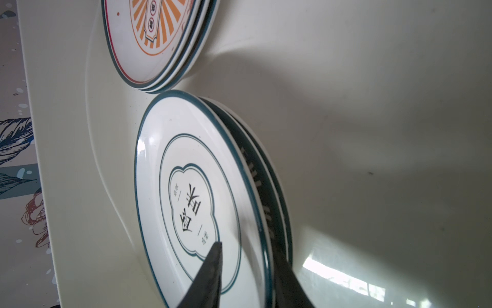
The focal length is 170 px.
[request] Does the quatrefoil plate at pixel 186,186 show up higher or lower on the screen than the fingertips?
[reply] In the photo, the quatrefoil plate at pixel 186,186 appears higher than the fingertips.
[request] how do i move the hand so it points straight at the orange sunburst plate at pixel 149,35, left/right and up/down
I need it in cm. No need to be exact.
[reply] The end effector points straight at the orange sunburst plate at pixel 149,35 after shifting 9 cm left and 11 cm up.
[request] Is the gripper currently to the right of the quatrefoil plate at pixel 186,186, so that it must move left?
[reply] yep
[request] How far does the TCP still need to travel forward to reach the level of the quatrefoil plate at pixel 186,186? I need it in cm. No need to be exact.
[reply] The gripper's remaining advance to be level with the quatrefoil plate at pixel 186,186 is 6 cm.
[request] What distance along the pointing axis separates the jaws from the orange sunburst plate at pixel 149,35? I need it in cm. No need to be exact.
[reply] In the pointing direction, the distance still to close between the jaws and the orange sunburst plate at pixel 149,35 is 14 cm.
